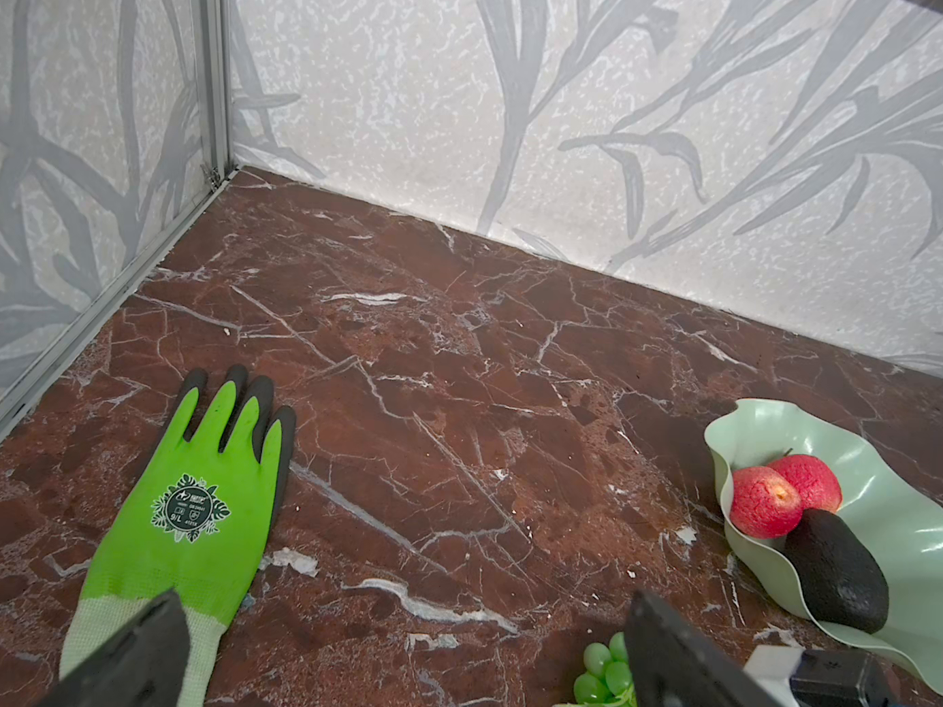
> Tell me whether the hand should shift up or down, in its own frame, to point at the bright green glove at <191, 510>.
down
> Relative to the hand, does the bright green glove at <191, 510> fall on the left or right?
left
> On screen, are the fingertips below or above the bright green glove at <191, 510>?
below
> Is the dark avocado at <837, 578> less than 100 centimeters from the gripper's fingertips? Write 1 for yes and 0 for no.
1
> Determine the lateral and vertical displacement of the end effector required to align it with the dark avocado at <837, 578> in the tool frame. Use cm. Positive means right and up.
(33.6, -21.2)
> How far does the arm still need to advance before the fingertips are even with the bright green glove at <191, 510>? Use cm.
17.1
